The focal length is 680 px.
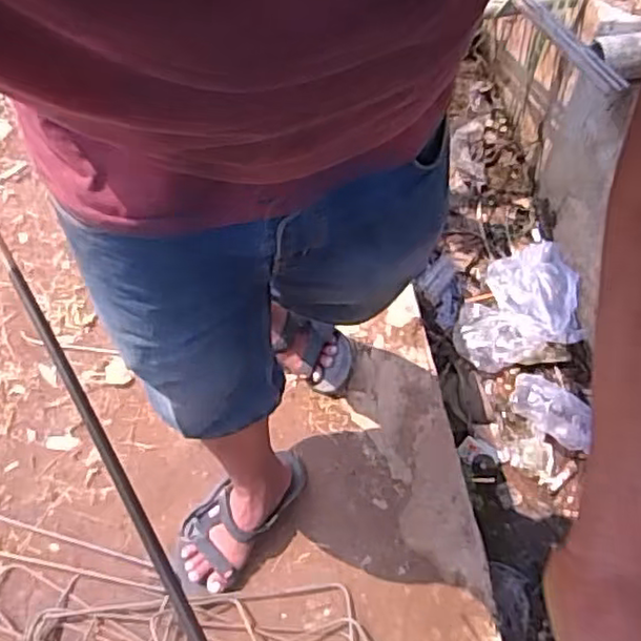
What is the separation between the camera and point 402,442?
3.918ft

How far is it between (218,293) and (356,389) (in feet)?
2.171

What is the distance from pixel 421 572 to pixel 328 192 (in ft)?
2.535

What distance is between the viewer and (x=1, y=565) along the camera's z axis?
3.612 feet

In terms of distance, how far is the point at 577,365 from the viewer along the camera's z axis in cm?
181.8

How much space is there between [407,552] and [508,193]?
1288 millimetres

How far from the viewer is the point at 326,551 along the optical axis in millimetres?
1140

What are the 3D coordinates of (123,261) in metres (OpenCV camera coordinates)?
(-0.160, -0.048, 0.558)

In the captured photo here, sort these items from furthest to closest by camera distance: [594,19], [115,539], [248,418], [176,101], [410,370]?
[594,19] → [410,370] → [115,539] → [248,418] → [176,101]

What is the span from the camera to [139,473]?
1.167 m

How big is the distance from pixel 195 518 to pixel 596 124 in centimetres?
125.7

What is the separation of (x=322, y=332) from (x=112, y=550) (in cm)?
50.8

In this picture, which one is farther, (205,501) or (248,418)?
(205,501)

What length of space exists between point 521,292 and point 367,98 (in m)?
1.580

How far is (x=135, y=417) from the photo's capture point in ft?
3.978

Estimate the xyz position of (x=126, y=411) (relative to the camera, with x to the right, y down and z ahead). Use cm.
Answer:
(-34.4, 16.1, 121.3)

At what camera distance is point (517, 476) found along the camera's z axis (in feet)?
5.620

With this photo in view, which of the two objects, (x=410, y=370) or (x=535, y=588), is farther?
(x=535, y=588)

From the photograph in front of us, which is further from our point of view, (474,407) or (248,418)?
(474,407)

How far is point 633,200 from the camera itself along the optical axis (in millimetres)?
274

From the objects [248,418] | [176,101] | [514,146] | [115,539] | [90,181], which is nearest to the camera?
[176,101]

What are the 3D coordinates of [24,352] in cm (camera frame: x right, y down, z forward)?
(-53.7, 5.8, 124.3)

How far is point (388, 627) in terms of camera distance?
1084 millimetres
